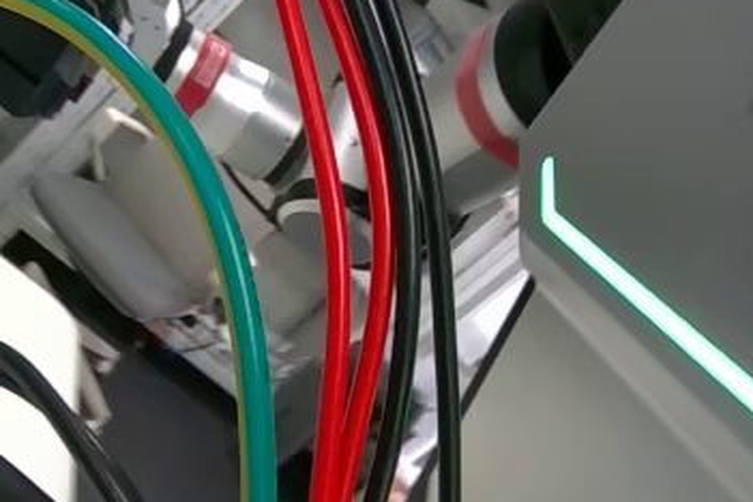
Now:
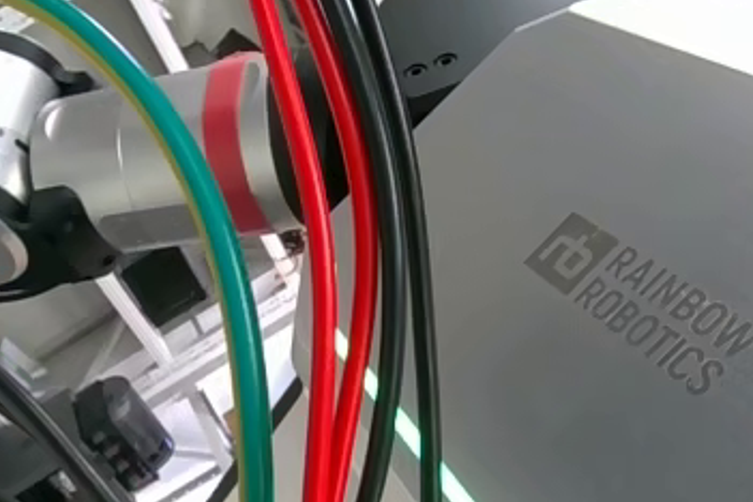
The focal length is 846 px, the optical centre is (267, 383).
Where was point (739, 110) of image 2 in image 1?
out of view
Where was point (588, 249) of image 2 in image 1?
out of view
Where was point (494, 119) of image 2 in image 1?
out of view
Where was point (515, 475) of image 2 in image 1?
out of view
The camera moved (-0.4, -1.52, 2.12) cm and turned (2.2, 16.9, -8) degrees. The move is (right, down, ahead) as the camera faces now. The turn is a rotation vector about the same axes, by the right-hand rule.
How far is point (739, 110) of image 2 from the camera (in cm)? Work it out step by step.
In image 1: out of view, so can't triangulate
Depth ≈ 17.9 cm
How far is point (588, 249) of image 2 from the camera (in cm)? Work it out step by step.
In image 1: out of view, so can't triangulate
Depth ≈ 18.9 cm
